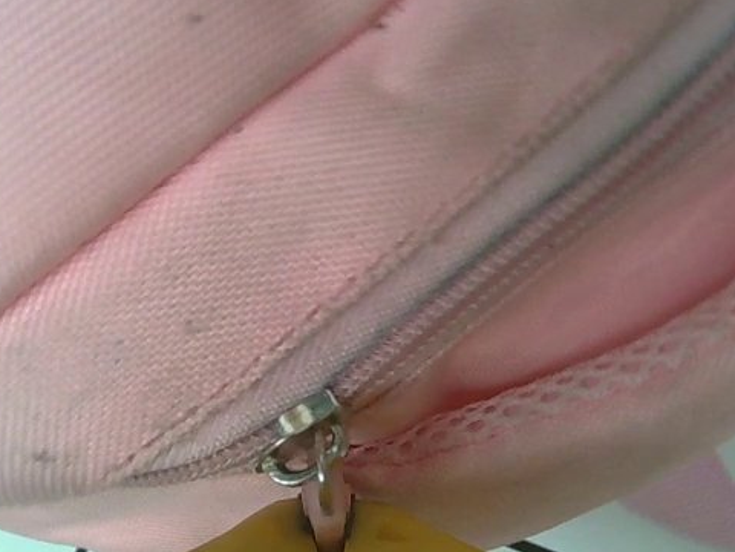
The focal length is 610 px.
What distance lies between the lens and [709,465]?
0.196m

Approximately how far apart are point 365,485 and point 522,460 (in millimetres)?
25

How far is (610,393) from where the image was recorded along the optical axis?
9.6cm

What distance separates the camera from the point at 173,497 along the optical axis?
8.9 centimetres

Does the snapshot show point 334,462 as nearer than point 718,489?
Yes

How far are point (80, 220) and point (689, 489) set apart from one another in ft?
0.653

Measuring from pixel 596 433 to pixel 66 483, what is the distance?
0.078 meters

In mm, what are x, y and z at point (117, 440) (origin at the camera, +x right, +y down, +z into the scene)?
(-31, 21, 72)

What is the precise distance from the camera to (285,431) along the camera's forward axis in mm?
78

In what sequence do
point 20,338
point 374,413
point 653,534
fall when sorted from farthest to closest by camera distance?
point 653,534
point 374,413
point 20,338

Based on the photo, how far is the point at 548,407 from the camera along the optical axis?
0.313 ft

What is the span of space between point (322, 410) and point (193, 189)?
0.033 metres

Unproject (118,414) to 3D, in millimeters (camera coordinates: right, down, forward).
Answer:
(-31, 17, 72)

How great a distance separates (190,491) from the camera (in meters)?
0.088

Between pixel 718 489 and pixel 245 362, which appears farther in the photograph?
pixel 718 489

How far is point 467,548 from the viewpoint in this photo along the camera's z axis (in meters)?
0.073

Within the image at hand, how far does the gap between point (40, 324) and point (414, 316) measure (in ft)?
0.150

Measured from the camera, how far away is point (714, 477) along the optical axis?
19.4 centimetres

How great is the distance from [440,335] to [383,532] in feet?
0.090

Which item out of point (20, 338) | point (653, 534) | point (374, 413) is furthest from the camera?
point (653, 534)

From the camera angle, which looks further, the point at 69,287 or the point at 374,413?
the point at 374,413

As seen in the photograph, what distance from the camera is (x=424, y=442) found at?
0.311 feet

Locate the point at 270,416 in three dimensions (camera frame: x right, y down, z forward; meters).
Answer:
(-0.013, 0.018, 0.078)
